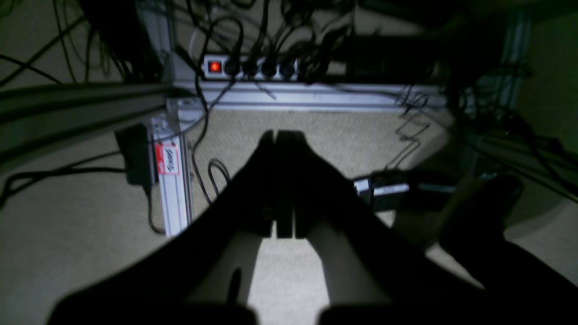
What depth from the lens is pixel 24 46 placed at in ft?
1.992

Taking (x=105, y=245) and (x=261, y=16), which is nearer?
(x=261, y=16)

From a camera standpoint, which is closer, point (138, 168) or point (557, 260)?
point (138, 168)

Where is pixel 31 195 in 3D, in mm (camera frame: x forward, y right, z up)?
(708, -752, -95)

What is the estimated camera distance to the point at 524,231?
855 mm

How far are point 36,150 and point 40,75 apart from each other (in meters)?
0.618

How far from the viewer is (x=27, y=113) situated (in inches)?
8.54

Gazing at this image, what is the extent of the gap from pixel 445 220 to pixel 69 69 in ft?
3.812

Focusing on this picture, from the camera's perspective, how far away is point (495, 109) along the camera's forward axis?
60.0 cm

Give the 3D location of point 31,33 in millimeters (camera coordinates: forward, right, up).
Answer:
(600, -640, 321)

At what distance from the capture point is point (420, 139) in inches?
27.93

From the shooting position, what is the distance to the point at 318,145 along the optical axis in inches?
27.12

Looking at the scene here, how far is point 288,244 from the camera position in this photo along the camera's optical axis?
0.750 meters

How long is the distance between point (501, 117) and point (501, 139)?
0.066 meters

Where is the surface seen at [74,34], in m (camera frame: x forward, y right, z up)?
(0.606, -0.534, 0.320)

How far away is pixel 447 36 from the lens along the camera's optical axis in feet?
1.942

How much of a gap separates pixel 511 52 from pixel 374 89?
323 mm

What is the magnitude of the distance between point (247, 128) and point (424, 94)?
0.453 meters

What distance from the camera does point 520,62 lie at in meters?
0.568

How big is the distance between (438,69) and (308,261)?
0.644m

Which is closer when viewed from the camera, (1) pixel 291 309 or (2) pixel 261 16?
(2) pixel 261 16
